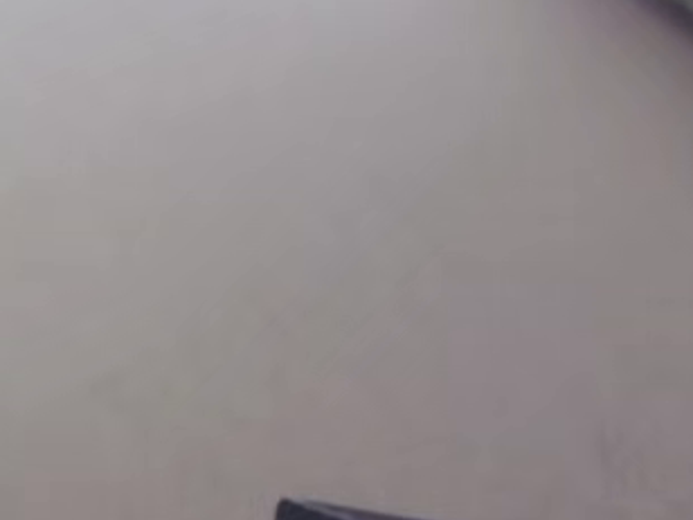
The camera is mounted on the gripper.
I'm trying to figure out if the surface at 127,370 or the surface at 615,401 is closer to the camera. Which?
Answer: The surface at 127,370.
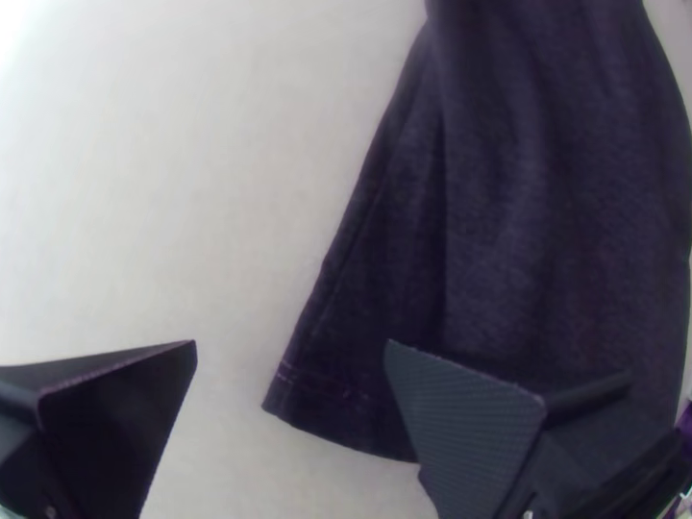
I'm trying to figure out if the surface at 98,133 or the surface at 459,439 is closer to the camera. Which?
Answer: The surface at 459,439.
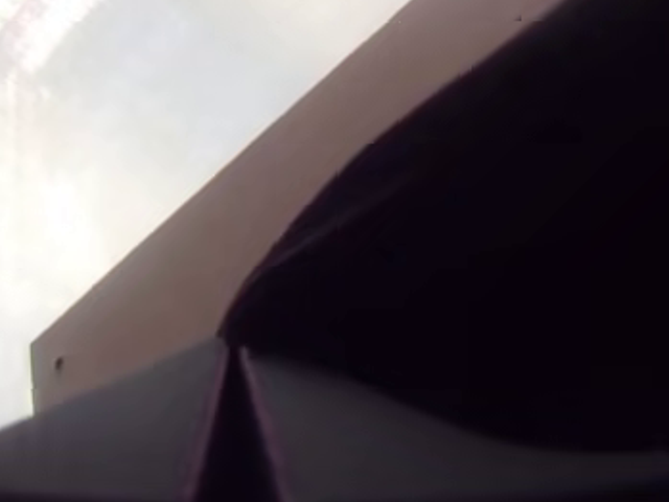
I'm trying to figure out if the surface at 530,92 or the surface at 110,14 is closer to the camera. Which?
Answer: The surface at 530,92.
